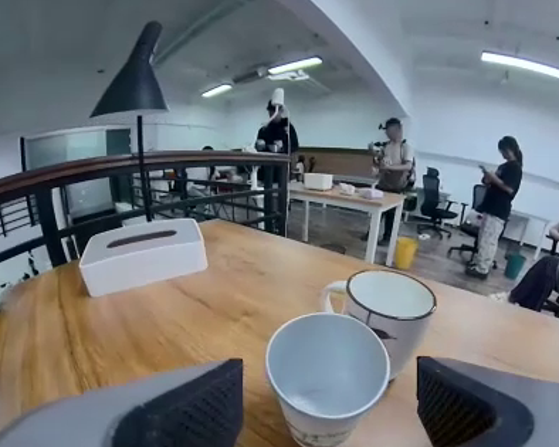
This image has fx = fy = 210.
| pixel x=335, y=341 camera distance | 13.1 cm |
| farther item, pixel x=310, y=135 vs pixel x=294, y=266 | Pixel x=310, y=135 |
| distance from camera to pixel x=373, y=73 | 214.3 cm |
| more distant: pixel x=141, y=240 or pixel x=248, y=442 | Pixel x=141, y=240 |
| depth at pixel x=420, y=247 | 251.4 cm |
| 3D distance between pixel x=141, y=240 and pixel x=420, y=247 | 307.0 cm |
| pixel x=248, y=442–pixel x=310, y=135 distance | 561.2 cm |
